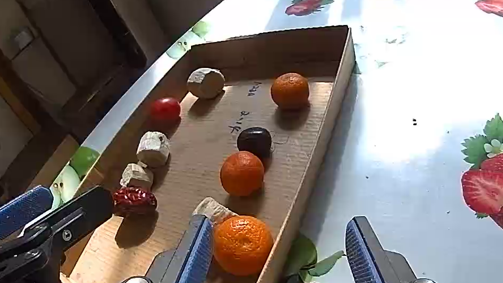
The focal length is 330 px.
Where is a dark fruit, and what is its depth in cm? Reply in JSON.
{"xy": [254, 138], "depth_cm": 24.4}
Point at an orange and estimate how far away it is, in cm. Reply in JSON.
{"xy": [242, 239], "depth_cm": 17.5}
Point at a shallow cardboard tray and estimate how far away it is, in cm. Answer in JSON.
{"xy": [121, 249], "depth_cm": 23.6}
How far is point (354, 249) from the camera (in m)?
0.11
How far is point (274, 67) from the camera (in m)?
0.34
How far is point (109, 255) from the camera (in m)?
0.24
